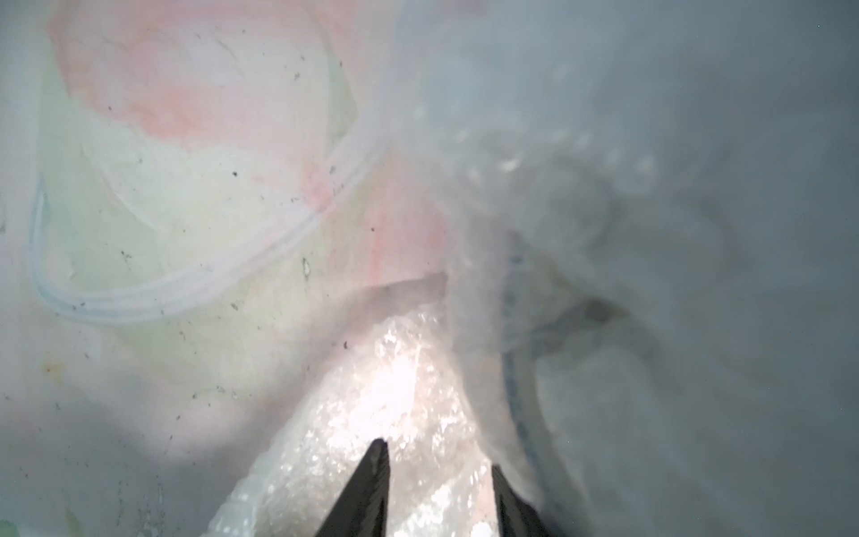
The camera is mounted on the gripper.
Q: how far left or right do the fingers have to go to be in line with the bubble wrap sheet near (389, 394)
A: From here, 1.9 centimeters to the left.
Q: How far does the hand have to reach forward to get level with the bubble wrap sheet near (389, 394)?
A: 3.6 centimeters in the pointing direction.
